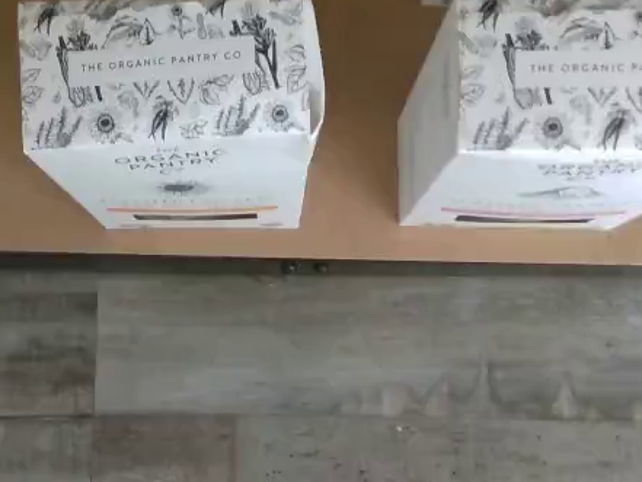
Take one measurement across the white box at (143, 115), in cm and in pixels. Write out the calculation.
Physical size ~ 12.3 cm
Endpoints: (24, 119), (323, 109)
Size in the image = sqrt((323 - 24)**2 + (119 - 109)**2) = 299 px
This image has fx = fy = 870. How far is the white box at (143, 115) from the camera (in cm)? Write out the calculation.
Distance from the camera = focal length * physical size / size in the image = 870 * 12.3 / 299 = 35.8 cm
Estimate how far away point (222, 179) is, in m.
0.41
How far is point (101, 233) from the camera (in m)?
0.54
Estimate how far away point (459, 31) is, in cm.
35.0
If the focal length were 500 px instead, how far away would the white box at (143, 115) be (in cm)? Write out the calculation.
Distance from the camera = focal length * physical size / size in the image = 500 * 12.3 / 299 = 20.6 cm
